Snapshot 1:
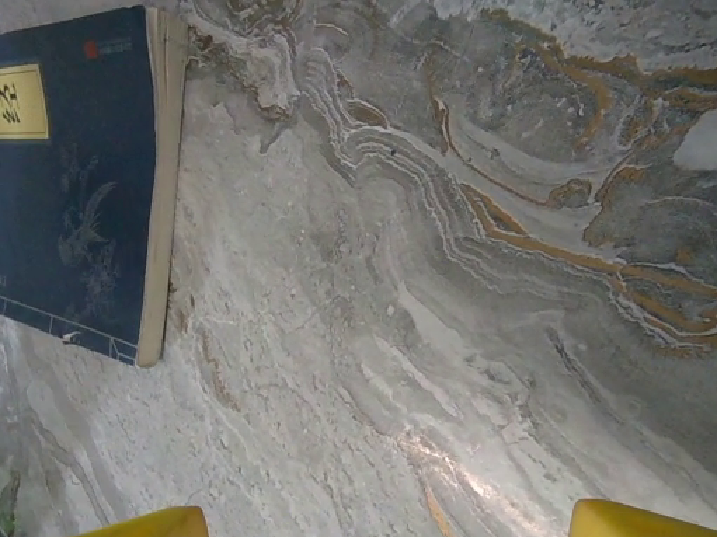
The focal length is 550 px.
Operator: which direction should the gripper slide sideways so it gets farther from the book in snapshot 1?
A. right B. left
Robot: A. right
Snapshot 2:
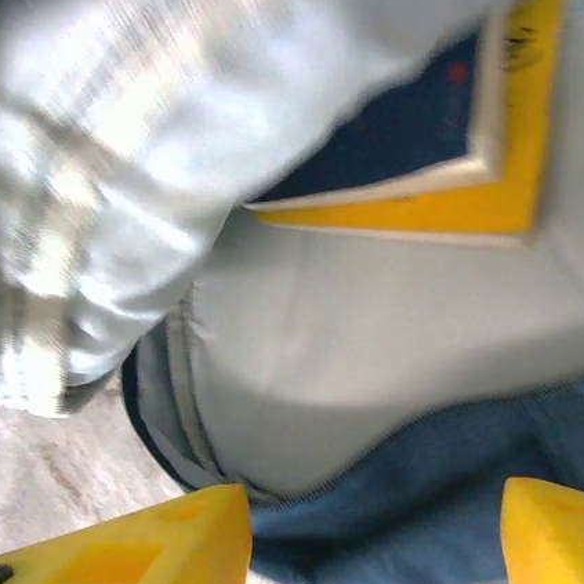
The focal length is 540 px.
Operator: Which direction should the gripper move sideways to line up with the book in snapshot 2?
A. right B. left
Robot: A. right
